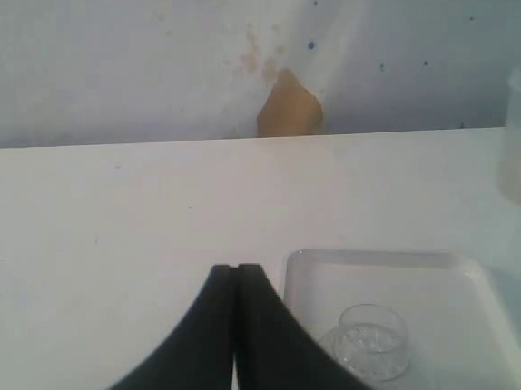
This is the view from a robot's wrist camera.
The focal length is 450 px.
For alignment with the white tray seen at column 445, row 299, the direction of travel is right.
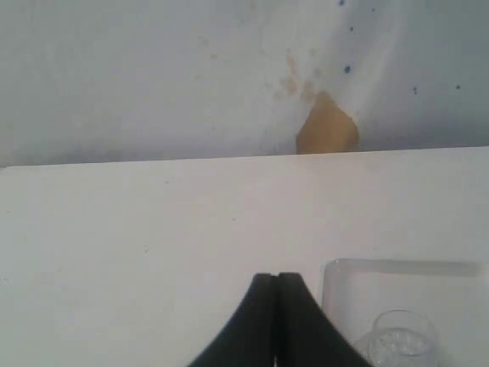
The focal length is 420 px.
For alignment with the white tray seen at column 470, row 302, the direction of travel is right.
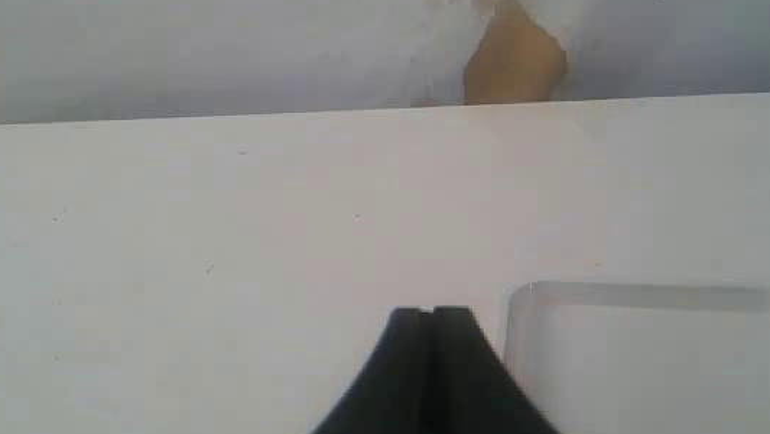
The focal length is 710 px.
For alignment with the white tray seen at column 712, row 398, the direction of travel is right.
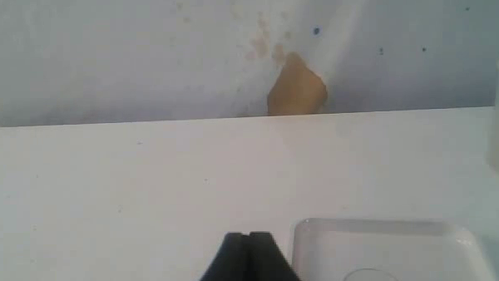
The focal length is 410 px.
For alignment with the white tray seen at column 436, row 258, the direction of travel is right.
